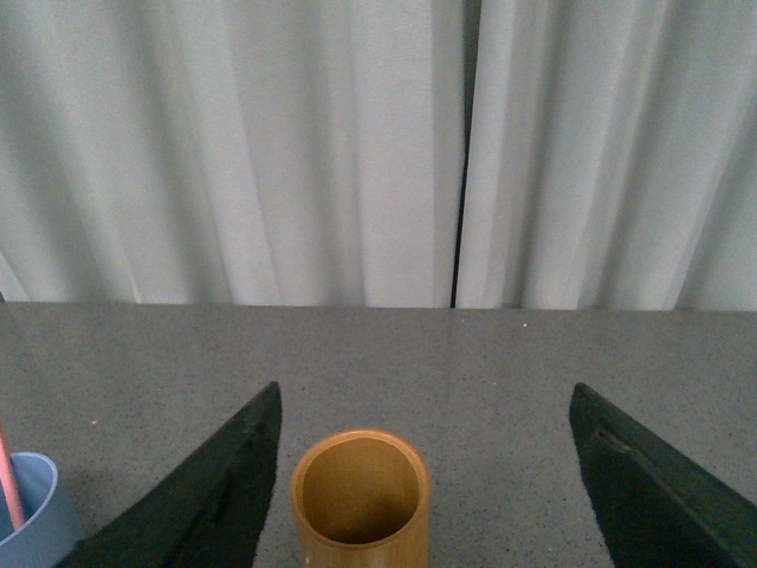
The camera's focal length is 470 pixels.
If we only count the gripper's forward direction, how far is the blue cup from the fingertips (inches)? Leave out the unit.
3.8
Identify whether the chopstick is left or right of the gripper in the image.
left
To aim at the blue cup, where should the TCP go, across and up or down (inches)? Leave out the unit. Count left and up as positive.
+8.3, -8.1
